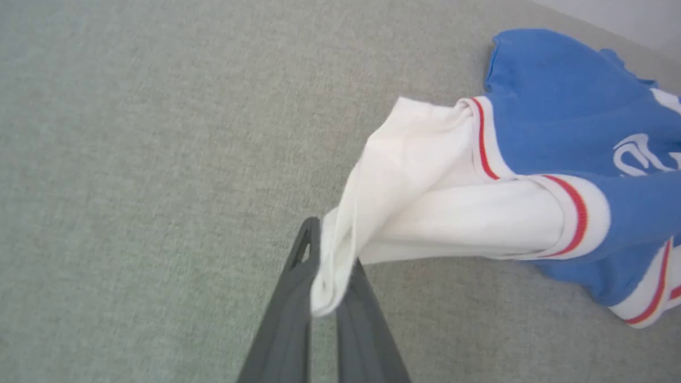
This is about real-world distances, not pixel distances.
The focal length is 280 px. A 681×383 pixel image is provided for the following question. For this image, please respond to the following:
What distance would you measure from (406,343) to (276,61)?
178 mm

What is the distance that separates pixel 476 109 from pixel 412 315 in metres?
0.121

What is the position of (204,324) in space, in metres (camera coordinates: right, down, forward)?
(-0.061, 0.060, 0.120)

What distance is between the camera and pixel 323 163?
155 millimetres

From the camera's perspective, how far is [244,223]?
0.136 m

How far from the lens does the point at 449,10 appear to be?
0.803ft

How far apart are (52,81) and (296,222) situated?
16.4cm

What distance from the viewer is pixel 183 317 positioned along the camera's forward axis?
0.392 feet

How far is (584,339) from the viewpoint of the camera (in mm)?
148

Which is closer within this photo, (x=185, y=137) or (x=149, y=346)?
(x=149, y=346)

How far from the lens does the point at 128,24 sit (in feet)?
0.574

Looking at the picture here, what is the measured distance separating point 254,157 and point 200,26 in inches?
4.19

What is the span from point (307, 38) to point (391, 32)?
0.065m

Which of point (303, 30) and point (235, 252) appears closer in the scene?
point (235, 252)

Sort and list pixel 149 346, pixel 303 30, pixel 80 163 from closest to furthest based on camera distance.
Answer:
1. pixel 149 346
2. pixel 80 163
3. pixel 303 30

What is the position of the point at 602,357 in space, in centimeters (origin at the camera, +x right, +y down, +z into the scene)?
(14.8, 9.4, 14.7)

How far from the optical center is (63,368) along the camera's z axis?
0.107 meters

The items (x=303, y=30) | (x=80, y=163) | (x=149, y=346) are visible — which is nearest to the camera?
(x=149, y=346)

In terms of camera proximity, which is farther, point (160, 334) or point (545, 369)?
point (545, 369)

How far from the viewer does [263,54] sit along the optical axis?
0.179 metres

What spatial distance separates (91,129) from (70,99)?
0.026m

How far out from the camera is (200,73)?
16.5 cm

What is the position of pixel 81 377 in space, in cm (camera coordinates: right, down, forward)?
(-11.1, 8.0, 10.7)
